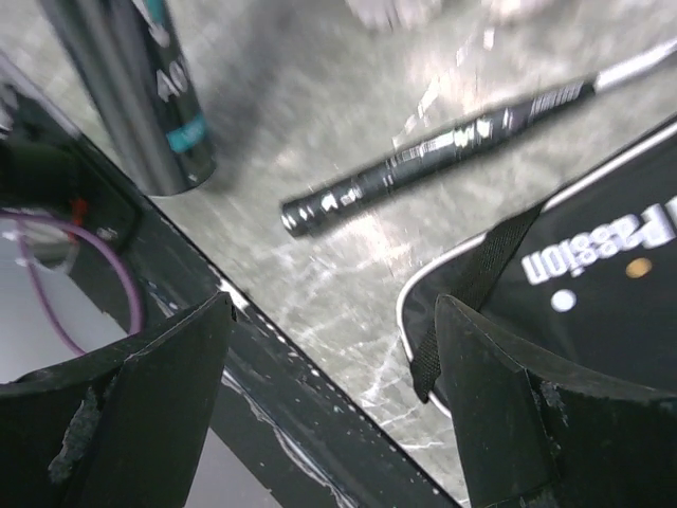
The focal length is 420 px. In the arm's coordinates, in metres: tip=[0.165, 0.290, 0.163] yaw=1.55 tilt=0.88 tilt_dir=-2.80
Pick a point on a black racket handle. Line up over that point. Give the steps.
Black racket handle: at (457, 143)
Where the gripper would land: (416, 269)
Error right in the picture ≈ 0.022 m
Error up in the picture ≈ 0.076 m
Picture right, in the arm's axes = (cos(yaw), sin(yaw)) = (cos(1.55), sin(1.55)) = (0.021, 1.000)
Picture up, in the arm's axes = (-sin(yaw), cos(yaw)) = (-1.000, 0.021)
Move = error right × picture right + error up × picture up = 0.022 × (0.021, 1.000) + 0.076 × (-1.000, 0.021) = (-0.076, 0.024) m
Target = tip + move = (0.165, 0.290) + (-0.076, 0.024) = (0.089, 0.314) m
Length of the move = √((-0.076)² + 0.024²) = 0.080 m
Lined up already (within 0.02 m)? 0.080 ≥ 0.02, so no
